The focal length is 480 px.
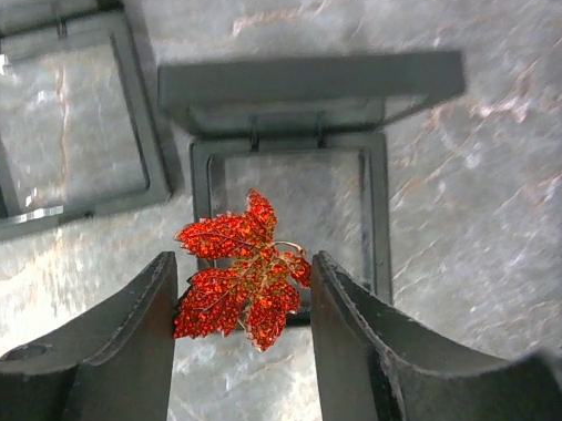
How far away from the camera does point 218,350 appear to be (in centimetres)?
18.1

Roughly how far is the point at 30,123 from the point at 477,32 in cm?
16.8

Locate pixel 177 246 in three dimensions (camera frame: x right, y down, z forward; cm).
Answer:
(-3.9, 1.3, 17.7)

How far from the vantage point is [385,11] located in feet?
0.58

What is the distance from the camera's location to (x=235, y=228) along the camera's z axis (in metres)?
0.14

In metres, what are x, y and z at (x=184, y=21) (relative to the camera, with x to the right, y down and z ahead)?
(-0.035, -0.069, 0.172)

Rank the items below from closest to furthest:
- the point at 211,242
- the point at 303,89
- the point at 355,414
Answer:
the point at 355,414
the point at 303,89
the point at 211,242

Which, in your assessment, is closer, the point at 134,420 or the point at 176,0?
the point at 134,420

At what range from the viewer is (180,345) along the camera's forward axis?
18.0cm

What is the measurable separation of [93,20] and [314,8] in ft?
0.26

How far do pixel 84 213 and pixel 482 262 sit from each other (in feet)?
0.49

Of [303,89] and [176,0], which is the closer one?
[303,89]

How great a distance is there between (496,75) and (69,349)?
0.17m

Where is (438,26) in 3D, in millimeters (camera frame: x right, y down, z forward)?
(58, -68, 180)

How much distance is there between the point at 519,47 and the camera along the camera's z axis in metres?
0.18

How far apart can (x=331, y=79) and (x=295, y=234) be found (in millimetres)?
81

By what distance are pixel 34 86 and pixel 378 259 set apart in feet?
0.47

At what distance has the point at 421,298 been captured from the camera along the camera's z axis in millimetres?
187

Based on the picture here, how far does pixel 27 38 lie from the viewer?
0.16 m

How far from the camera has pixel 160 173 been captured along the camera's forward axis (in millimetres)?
172

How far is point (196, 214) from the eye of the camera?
0.17m

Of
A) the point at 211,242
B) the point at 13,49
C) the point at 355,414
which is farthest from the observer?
the point at 13,49
